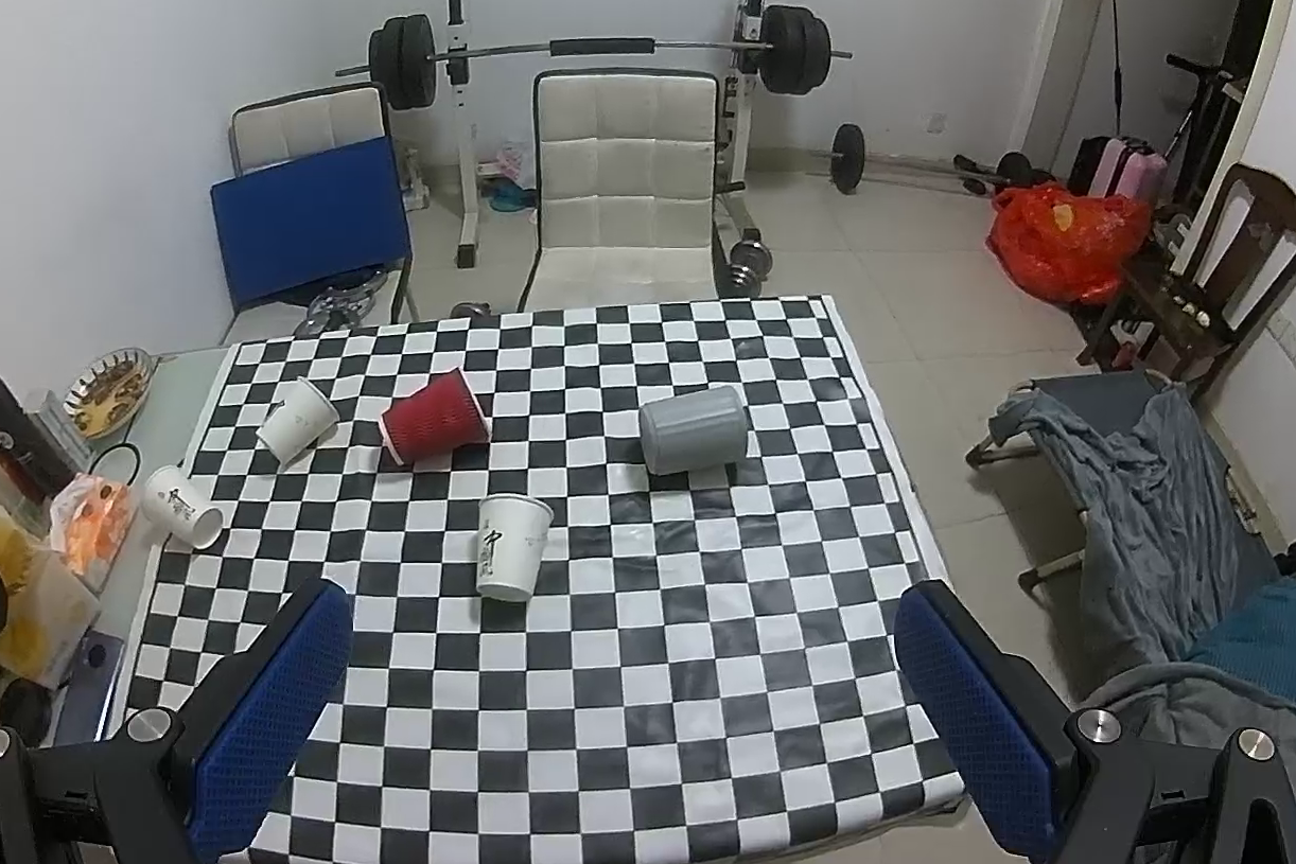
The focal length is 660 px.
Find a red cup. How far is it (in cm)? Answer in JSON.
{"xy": [441, 417], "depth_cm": 69.8}
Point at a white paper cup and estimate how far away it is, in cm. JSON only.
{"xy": [511, 522], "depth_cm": 61.2}
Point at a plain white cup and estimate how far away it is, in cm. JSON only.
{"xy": [176, 503], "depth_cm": 61.2}
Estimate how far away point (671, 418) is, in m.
0.69
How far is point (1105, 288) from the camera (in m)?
1.95
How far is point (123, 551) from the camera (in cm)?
62.5
